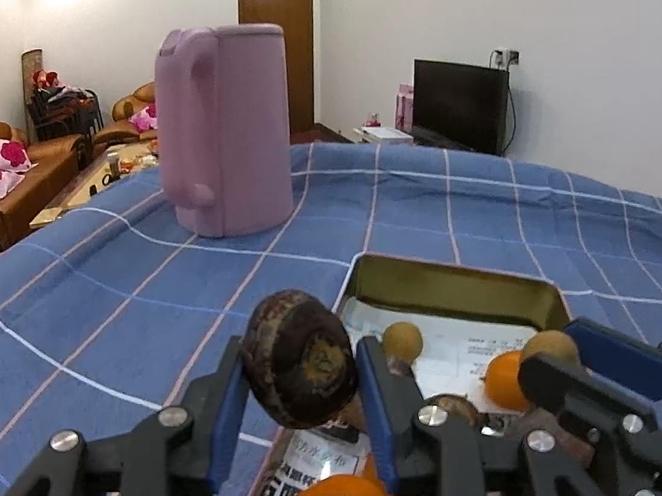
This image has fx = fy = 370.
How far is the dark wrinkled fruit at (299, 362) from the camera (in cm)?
11.1
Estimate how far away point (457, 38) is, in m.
1.711
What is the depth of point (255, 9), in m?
3.524
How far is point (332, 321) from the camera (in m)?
0.111
